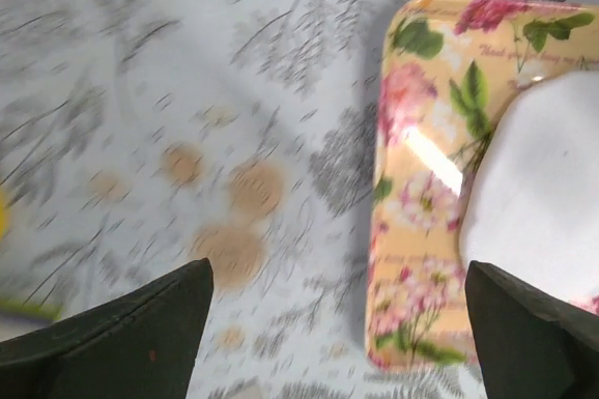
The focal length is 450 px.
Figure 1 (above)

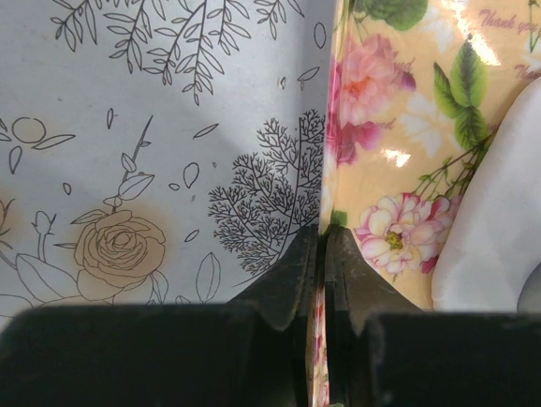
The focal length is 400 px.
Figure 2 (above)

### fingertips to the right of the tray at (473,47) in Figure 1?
no

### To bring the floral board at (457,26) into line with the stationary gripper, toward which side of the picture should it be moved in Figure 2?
left

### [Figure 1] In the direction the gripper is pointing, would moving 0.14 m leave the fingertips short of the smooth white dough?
no

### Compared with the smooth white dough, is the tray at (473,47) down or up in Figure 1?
up

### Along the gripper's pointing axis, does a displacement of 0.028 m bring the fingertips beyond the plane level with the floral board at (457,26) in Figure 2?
no

